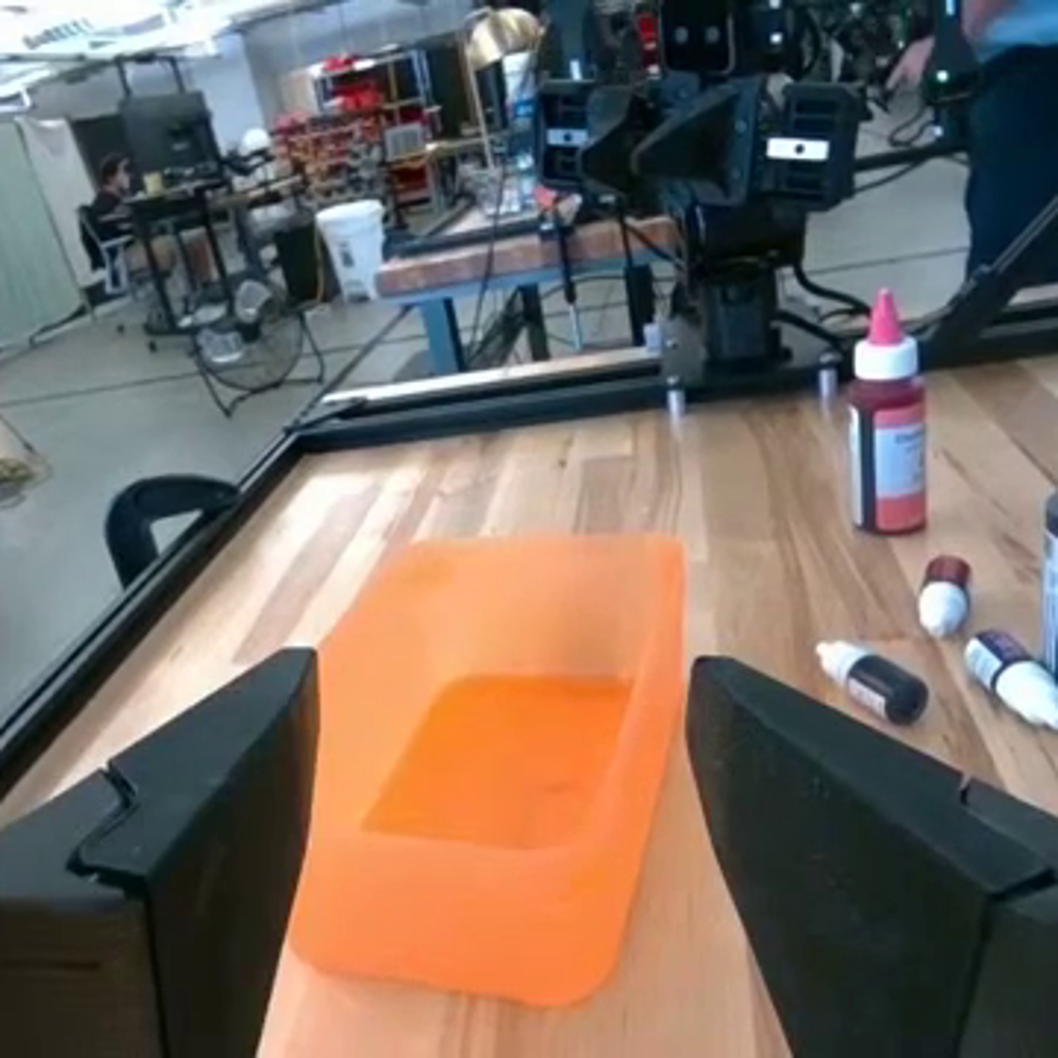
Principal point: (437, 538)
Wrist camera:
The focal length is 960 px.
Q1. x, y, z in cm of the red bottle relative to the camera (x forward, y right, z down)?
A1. (45.3, 21.6, -6.9)

